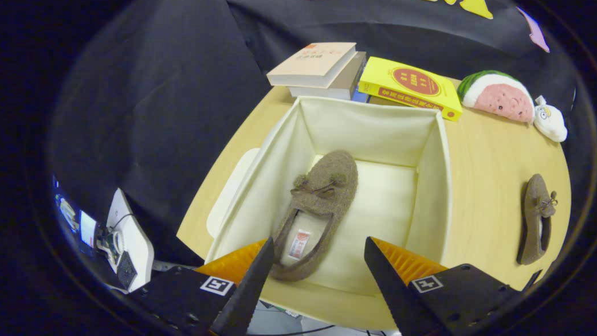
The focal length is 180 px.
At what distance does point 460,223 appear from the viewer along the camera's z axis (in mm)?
207

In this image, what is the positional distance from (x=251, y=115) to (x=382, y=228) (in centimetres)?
44.7

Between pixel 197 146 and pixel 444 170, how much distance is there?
0.867 m

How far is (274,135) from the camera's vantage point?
0.209m

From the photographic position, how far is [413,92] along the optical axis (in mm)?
331

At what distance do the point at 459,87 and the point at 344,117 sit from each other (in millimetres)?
444

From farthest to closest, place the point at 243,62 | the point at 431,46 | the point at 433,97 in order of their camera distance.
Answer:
the point at 243,62 > the point at 431,46 > the point at 433,97

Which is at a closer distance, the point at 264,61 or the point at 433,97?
the point at 433,97

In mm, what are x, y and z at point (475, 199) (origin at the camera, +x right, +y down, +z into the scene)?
(320, 75, 215)

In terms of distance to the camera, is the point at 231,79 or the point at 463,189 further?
the point at 231,79

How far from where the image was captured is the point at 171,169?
678 millimetres

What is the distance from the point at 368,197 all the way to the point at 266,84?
0.860 metres

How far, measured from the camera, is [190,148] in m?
0.724

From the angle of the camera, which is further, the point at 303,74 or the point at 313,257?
the point at 303,74

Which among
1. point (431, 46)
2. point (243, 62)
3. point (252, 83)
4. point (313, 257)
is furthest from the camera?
point (252, 83)

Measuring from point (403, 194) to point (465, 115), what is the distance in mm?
344

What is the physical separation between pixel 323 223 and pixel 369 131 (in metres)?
0.165

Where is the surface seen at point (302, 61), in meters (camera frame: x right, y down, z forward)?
(-0.001, -0.328, 0.419)

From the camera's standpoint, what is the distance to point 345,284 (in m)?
0.210

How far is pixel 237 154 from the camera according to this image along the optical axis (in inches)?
16.03

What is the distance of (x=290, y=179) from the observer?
0.260 metres

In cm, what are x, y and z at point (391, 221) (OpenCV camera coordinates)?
(13.6, 9.6, 24.3)

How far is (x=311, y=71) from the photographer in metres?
0.361
